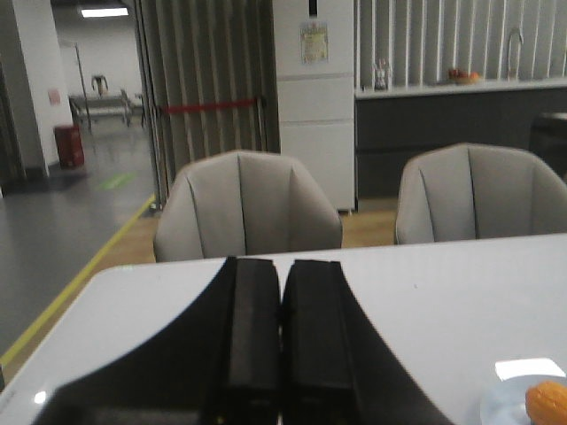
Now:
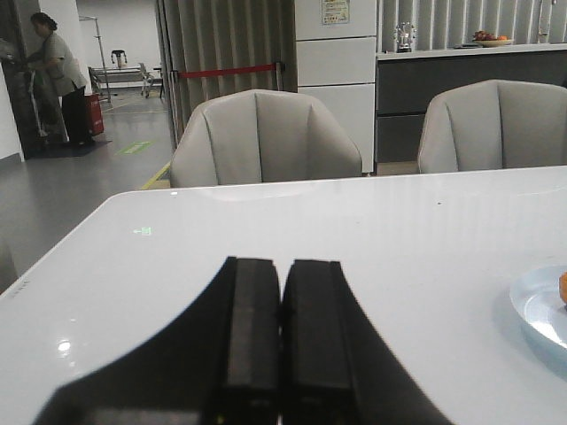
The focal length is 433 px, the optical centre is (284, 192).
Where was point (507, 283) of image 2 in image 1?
[478, 391]
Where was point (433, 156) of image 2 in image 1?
[409, 222]
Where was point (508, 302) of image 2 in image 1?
[479, 415]
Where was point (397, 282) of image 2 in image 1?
hidden
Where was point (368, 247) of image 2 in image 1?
hidden
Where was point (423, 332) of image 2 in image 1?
out of view
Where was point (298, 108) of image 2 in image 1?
[279, 171]
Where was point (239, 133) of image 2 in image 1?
[223, 196]
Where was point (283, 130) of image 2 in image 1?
[265, 193]
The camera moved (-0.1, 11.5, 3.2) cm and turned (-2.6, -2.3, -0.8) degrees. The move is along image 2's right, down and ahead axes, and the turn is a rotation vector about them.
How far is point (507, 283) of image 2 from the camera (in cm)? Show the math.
In image 1: (478, 391)
Lens distortion: small
Corrected for the turn = (478, 391) rotated by (2.6, 2.3, 0.8) degrees = (492, 374)
Shift in y = 374 − 283 = 91 px
Pixels from centre = 374 − 192 = 182 px
Depth = (focal length × move down − pixels from centre × move ahead) ÷ shift = (433 × 11.5 − 182 × 3.2) ÷ 91 = (4979.5 − 582.4) ÷ 91 = 4397.1 ÷ 91 = 48.3 cm
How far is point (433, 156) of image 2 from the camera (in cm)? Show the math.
In image 1: (409, 222)
Lens distortion: small
Corrected for the turn = (409, 222) rotated by (2.6, 2.3, 0.8) degrees = (427, 204)
Shift in y = 204 − 156 = 48 px
Pixels from centre = 204 − 192 = 12 px
Depth = (focal length × move down − pixels from centre × move ahead) ÷ shift = (433 × 11.5 − 12 × 3.2) ÷ 48 = (4979.5 − 38.4) ÷ 48 = 4941.1 ÷ 48 = 102.9 cm
